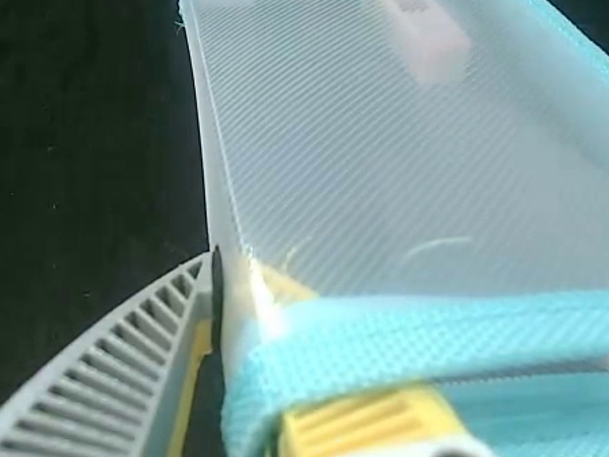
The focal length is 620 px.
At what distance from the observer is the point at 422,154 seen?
0.618 feet

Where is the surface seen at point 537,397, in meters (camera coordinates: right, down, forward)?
(0.041, 0.030, 0.114)

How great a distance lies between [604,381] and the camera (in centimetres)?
11.6

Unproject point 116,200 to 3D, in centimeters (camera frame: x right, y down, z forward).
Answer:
(-7.5, -1.1, 24.3)

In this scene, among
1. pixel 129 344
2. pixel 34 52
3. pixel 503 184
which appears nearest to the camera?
pixel 129 344

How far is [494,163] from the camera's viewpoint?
0.617ft

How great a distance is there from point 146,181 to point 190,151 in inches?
0.85

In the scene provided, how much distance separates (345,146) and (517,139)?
0.178 ft

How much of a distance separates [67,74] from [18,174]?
4.6 cm

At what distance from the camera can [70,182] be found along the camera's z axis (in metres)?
0.243

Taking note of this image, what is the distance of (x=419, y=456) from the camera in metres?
0.073

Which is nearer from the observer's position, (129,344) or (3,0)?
(129,344)

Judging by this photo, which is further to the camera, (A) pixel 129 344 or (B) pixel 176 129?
(B) pixel 176 129

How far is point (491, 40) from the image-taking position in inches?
8.90

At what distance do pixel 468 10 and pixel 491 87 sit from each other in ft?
0.142

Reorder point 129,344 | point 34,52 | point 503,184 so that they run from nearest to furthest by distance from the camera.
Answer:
1. point 129,344
2. point 503,184
3. point 34,52

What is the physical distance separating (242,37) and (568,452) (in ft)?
0.554

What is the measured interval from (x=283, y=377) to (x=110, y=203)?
0.174 m

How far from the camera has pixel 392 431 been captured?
83mm

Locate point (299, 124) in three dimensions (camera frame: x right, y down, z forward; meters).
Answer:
(-0.001, -0.033, 0.192)

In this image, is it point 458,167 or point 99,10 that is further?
point 99,10

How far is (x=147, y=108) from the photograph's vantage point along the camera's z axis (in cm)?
25.1

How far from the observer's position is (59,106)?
0.248m
